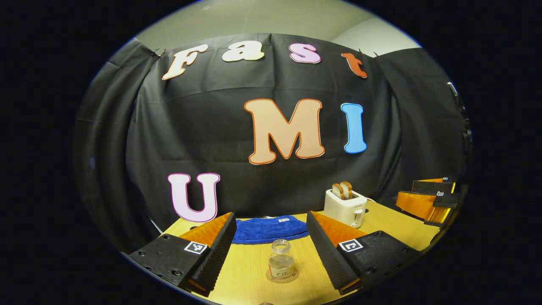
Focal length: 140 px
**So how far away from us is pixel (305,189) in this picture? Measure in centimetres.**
Around 61.8 centimetres.

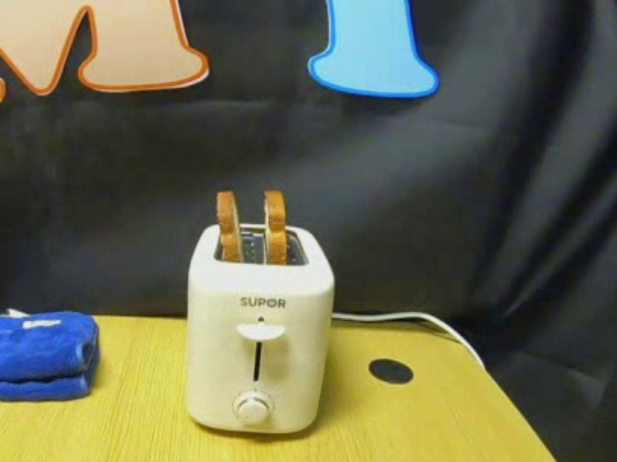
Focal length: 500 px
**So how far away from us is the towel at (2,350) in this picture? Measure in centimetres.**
Around 47.8 centimetres.

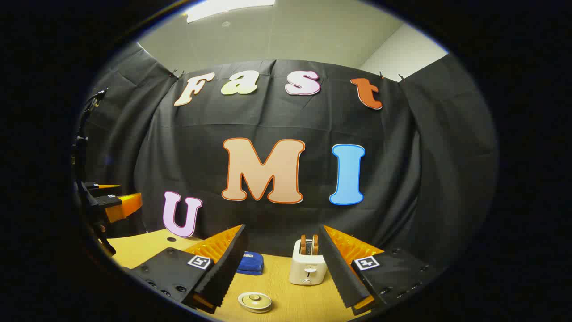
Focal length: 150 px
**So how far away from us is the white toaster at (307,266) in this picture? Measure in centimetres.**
Around 33.6 centimetres.

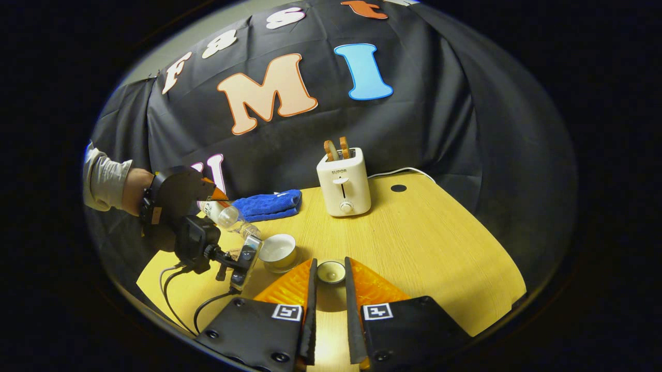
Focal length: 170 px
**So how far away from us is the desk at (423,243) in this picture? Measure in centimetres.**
Around 28.3 centimetres.

